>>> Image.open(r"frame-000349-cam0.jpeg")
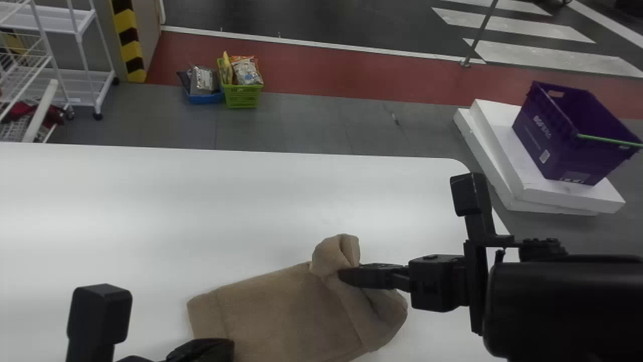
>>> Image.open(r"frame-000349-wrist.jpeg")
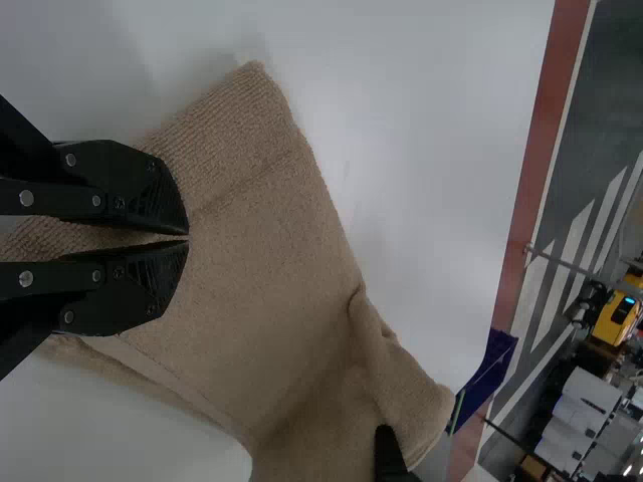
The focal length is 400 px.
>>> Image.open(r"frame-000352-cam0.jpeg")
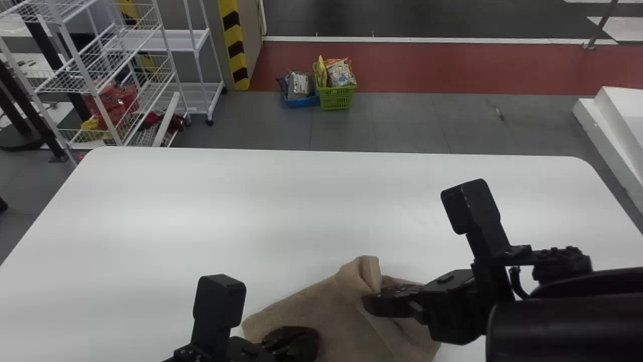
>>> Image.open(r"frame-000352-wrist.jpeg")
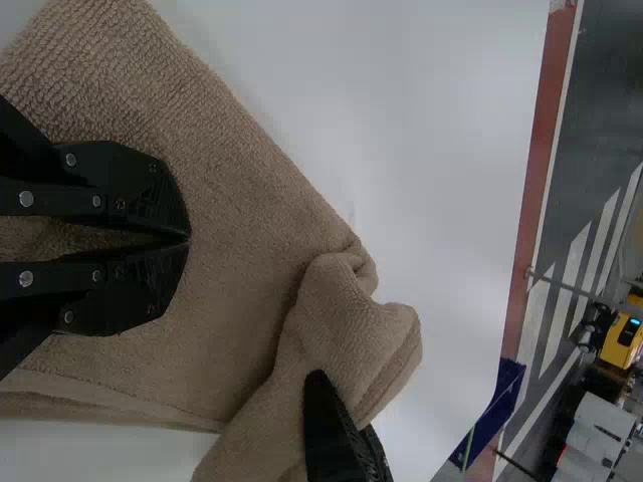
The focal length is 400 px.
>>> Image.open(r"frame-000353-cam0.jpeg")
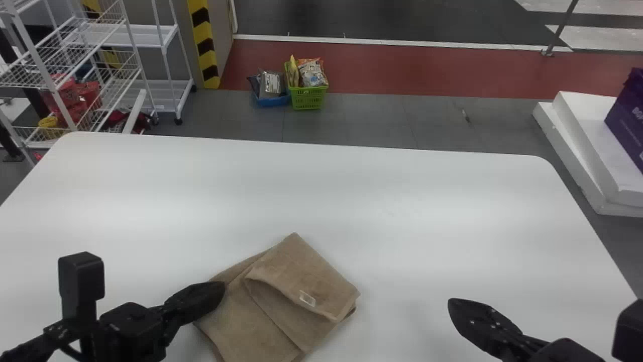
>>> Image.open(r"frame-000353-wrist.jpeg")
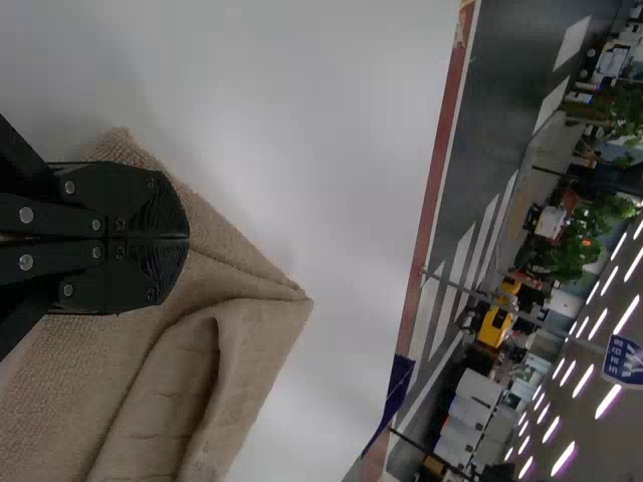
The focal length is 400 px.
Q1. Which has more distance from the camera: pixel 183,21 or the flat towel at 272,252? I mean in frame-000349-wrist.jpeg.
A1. The flat towel at 272,252.

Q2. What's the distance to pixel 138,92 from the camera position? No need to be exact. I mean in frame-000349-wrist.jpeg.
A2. 19 cm.

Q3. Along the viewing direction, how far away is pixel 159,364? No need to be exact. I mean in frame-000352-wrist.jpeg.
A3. 23 cm.

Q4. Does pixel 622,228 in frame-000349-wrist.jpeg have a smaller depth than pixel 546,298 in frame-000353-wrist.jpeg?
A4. Yes.

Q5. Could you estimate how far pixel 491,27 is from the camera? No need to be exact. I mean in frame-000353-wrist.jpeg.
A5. 288 cm.

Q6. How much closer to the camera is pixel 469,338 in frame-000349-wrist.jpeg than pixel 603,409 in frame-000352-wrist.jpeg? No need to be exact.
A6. 625 cm.

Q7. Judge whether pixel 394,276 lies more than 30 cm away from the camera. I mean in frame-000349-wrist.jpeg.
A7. Yes.

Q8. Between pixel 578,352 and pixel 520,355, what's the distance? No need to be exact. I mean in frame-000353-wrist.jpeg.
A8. 135 cm.

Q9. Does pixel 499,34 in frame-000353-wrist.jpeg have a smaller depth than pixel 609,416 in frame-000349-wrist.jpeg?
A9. Yes.

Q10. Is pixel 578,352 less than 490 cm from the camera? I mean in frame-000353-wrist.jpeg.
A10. No.

